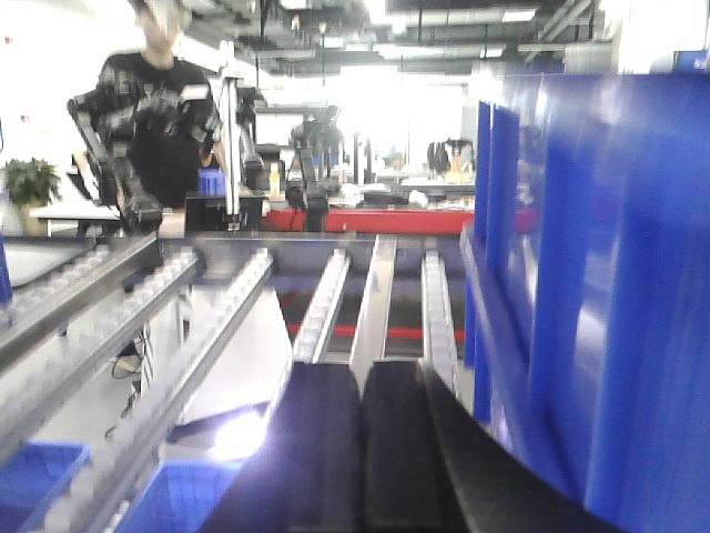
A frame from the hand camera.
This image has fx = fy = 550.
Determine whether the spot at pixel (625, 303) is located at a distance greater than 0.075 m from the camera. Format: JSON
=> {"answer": true}
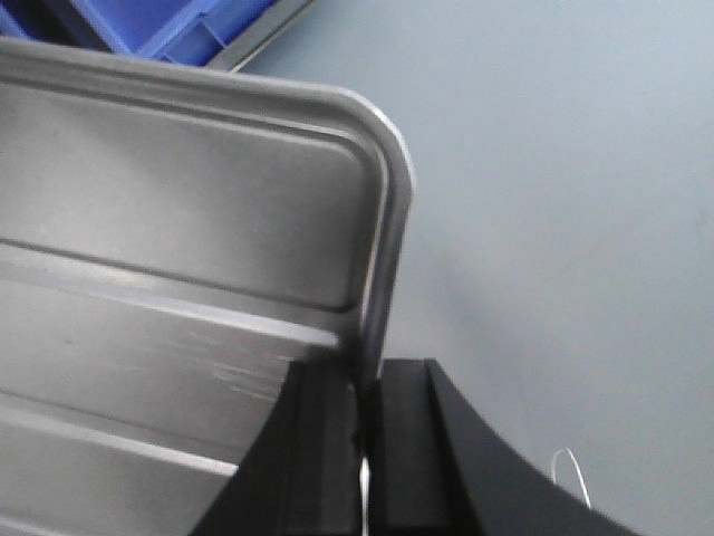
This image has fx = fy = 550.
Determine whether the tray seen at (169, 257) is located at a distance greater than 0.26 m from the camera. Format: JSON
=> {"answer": false}
